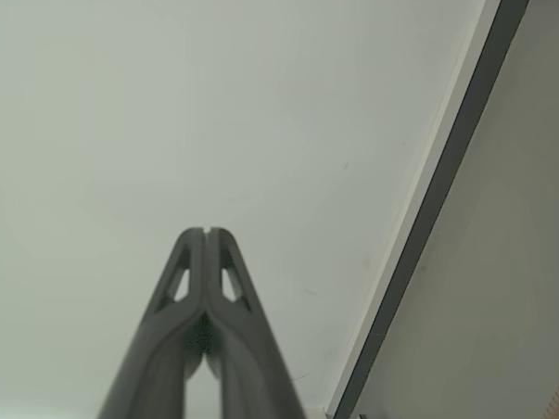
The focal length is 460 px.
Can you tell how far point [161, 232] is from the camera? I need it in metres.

0.774 metres

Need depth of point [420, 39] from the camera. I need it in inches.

26.9 inches

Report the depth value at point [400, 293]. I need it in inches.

37.4 inches

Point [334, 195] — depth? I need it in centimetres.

80.0 centimetres

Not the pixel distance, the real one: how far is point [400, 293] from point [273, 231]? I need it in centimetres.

31.3 centimetres

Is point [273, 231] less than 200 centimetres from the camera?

Yes

